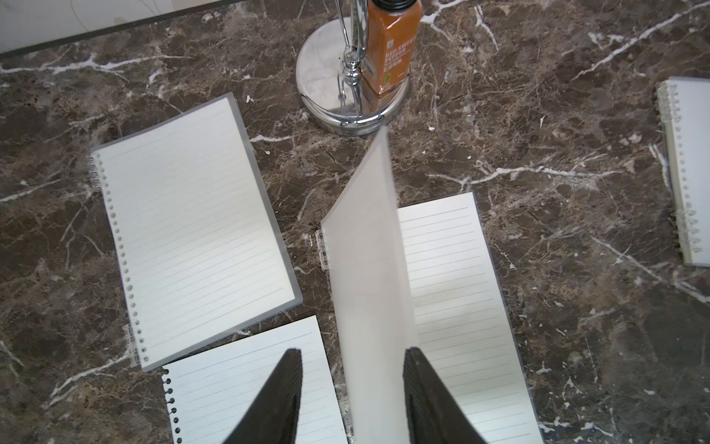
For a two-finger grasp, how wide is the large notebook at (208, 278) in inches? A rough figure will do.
The width of the large notebook at (208, 278) is 7 inches.
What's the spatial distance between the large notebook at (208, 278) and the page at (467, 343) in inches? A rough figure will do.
Taking depth into account, the large notebook at (208, 278) and the page at (467, 343) are 12 inches apart.
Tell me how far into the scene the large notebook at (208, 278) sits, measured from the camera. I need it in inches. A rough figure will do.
The range from the camera to the large notebook at (208, 278) is 11 inches.
